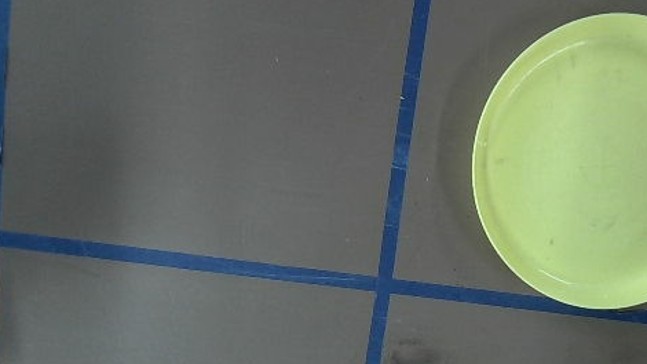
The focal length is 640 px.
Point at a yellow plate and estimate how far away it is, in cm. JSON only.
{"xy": [611, 149], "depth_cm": 41.7}
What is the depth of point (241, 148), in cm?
39.5
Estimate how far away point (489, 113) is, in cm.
39.8
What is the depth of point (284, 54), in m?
0.39
